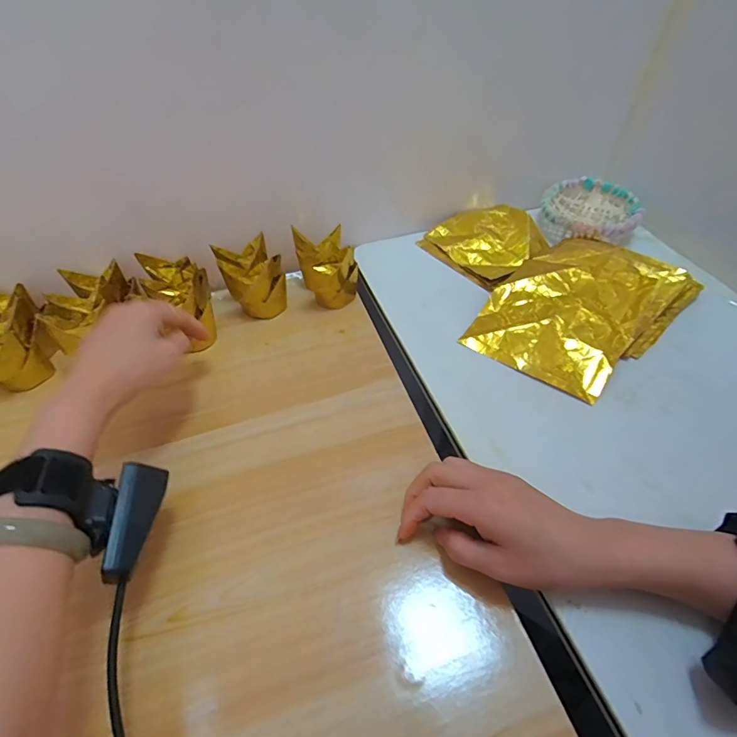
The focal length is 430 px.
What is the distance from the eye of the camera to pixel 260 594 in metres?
0.295

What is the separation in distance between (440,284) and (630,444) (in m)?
0.259

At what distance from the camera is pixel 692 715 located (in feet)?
0.785

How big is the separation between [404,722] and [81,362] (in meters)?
0.319

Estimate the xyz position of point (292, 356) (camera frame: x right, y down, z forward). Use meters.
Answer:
(-0.077, -0.013, 0.444)

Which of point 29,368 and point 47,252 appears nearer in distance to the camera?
point 29,368

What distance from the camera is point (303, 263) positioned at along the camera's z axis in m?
0.456

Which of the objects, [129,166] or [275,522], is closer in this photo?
[275,522]

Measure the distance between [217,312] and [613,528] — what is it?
0.427 meters

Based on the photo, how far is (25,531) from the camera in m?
0.224

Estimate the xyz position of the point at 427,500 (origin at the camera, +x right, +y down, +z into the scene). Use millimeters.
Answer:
(40, 89, 292)

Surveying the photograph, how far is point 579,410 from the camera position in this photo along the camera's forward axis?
0.383 meters

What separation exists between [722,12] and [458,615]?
16.58 inches

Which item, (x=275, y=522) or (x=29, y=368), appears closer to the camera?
(x=275, y=522)

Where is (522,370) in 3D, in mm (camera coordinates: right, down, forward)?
(146, 2, 411)

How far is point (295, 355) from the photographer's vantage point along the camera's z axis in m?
0.444

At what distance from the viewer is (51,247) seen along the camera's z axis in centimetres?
46.8

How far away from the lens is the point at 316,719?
9.78 inches

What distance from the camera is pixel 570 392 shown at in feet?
1.290

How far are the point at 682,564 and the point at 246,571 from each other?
0.275 m

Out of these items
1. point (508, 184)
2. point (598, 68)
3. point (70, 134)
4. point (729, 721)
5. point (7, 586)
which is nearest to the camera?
point (7, 586)

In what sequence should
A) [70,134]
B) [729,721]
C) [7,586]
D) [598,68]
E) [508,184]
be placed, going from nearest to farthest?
[7,586], [729,721], [598,68], [70,134], [508,184]

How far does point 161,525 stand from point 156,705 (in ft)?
0.367
